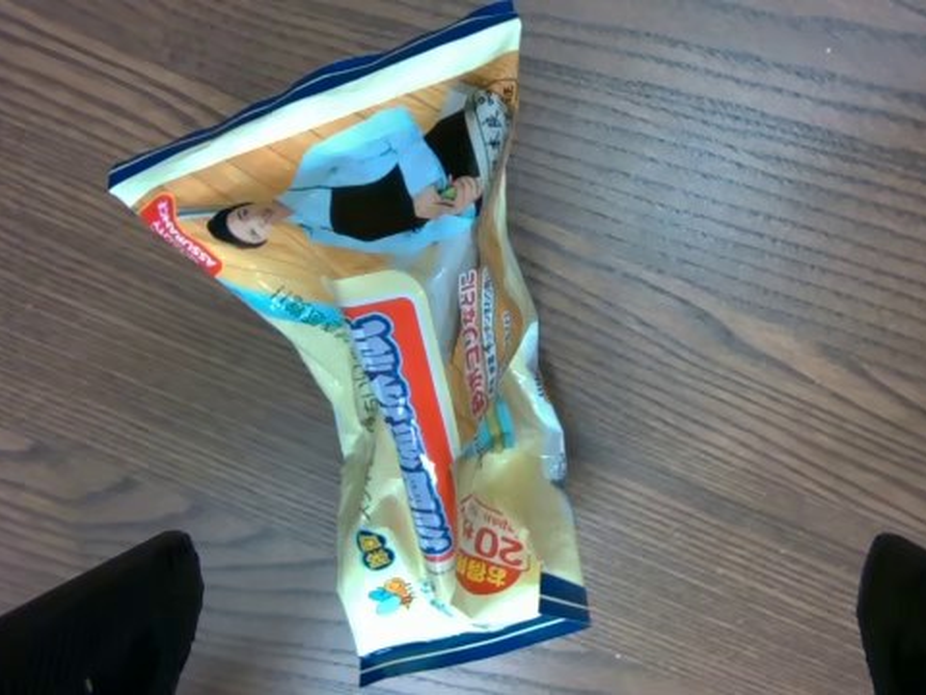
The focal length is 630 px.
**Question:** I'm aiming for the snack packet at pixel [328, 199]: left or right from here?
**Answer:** I'd say left.

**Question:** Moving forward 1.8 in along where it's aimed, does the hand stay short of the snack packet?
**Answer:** yep

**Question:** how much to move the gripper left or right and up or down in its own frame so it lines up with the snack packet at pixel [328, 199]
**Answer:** Go 2.1 in left and 1.3 in up.

